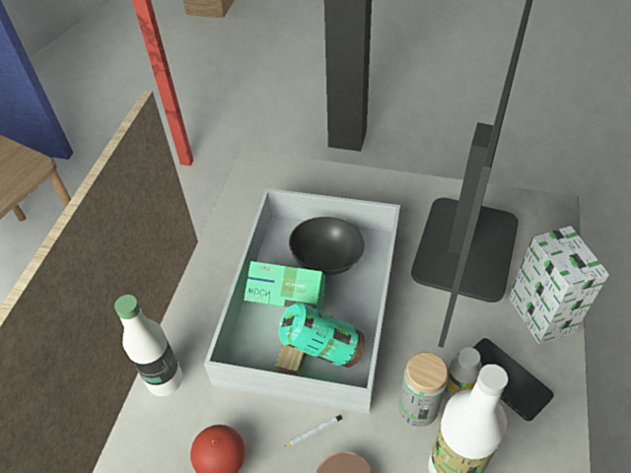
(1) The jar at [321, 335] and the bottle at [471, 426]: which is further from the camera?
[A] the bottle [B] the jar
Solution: [B]
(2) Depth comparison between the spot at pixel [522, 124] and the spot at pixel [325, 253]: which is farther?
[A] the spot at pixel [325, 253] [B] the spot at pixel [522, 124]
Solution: [B]
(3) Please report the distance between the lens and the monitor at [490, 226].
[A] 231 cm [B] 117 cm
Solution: [B]
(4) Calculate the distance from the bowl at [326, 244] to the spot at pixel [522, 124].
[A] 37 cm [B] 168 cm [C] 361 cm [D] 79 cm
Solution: [B]
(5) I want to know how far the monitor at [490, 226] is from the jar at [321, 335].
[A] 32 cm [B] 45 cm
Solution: [B]
